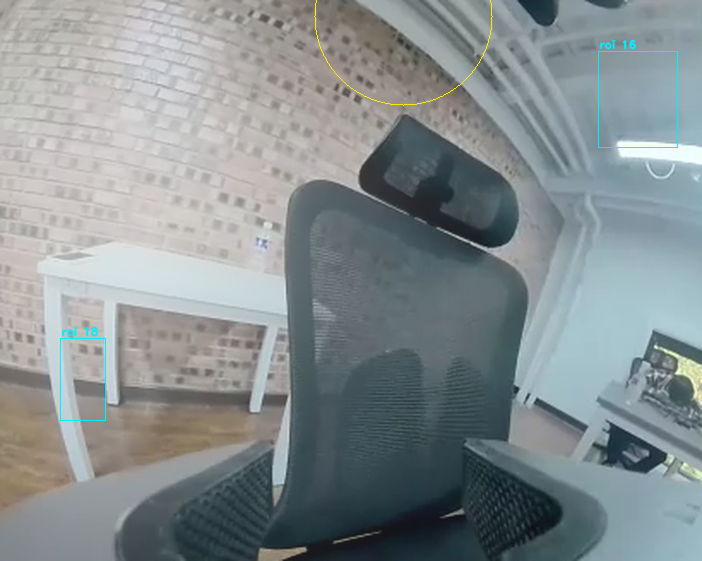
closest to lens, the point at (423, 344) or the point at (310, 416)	the point at (310, 416)
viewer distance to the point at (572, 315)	92.8 inches
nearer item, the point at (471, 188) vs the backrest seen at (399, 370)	the backrest seen at (399, 370)
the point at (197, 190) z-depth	40.4 inches
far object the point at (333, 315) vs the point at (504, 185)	the point at (504, 185)
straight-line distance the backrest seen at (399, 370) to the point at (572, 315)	125.1 inches
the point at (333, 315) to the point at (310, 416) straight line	5.1 inches
